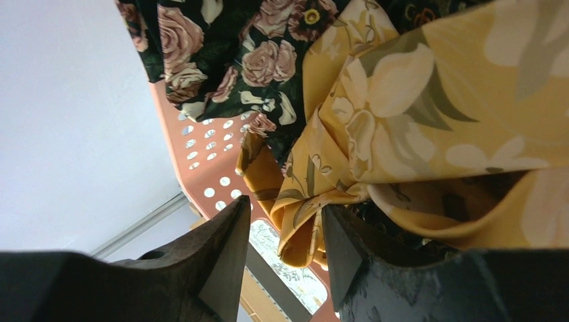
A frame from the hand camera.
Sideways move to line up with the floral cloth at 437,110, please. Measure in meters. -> right 0.041 m
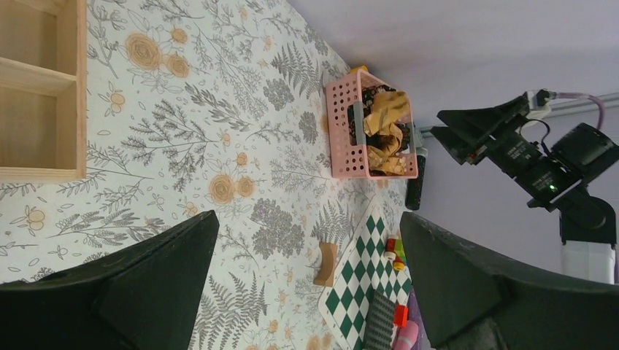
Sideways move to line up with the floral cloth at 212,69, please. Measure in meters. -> left 0.130 m
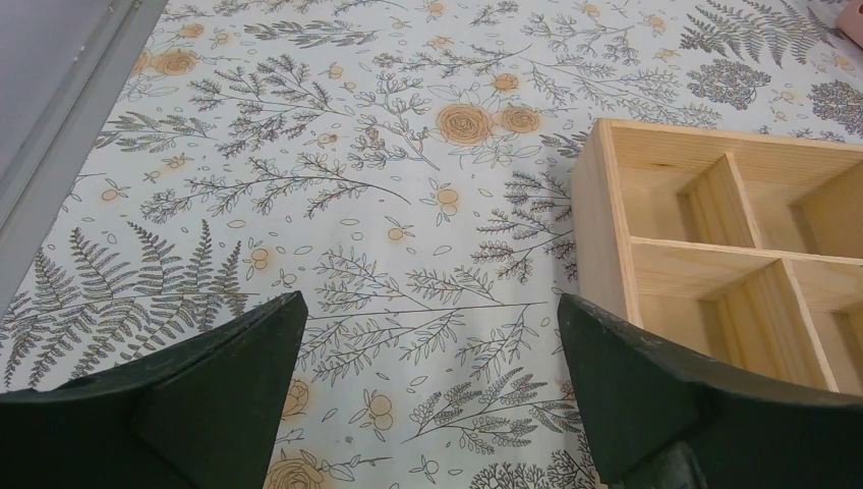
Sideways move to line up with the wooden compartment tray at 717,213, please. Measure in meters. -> right 0.166 m
